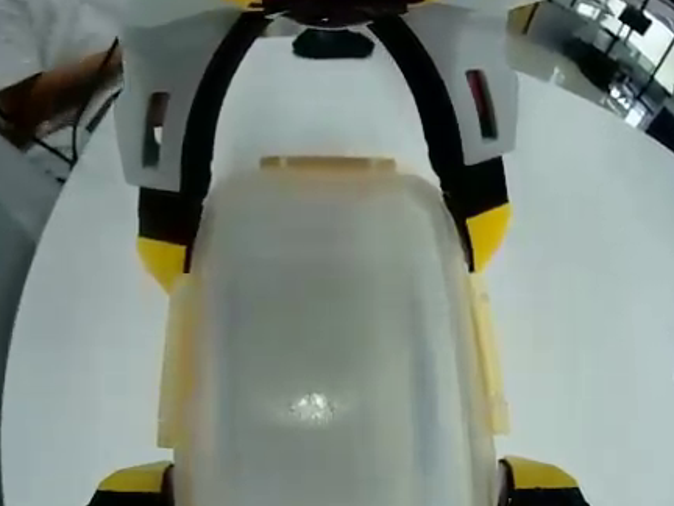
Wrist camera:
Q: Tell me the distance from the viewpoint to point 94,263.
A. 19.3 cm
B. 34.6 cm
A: A
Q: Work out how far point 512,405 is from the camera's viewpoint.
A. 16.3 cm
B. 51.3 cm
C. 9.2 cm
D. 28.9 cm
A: A
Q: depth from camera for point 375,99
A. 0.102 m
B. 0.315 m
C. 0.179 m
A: B
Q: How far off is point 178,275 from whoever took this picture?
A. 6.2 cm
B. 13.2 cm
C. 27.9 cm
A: B
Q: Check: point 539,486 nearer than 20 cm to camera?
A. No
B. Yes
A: B
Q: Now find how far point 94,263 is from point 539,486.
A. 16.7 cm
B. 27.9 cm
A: B
